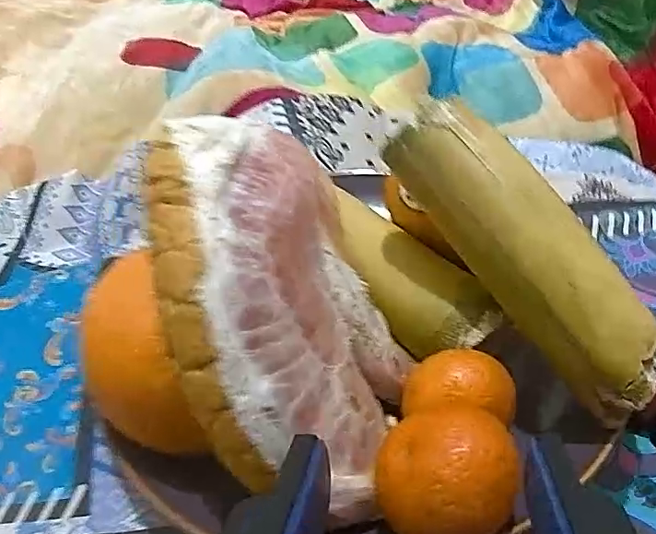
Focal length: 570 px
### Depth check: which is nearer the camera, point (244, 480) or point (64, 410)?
point (244, 480)

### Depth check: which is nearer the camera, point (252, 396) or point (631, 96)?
point (252, 396)

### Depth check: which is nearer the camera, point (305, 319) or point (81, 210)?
point (305, 319)

